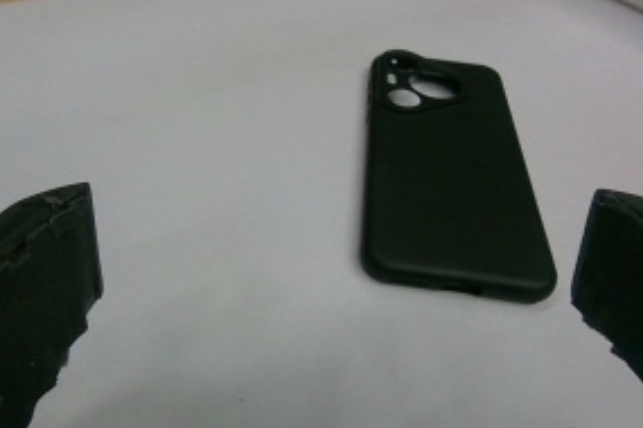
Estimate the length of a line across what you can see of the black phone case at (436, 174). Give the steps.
True size: about 7.5 cm
Opposite edges: (366, 171), (528, 180)
Apparent size = sqrt((528 - 366)^2 + (180 - 171)^2) = 162 px
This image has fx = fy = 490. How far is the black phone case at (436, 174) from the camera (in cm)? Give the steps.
Distance = focal length * true size / apparent size = 490 * 7.5 / 162 = 22.7 cm
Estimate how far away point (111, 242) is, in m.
0.201
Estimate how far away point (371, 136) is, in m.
0.242
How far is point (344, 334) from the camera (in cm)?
17.7
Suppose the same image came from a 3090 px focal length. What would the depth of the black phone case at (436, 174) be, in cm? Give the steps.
Distance = focal length * true size / apparent size = 3090 * 7.5 / 162 = 143.1 cm
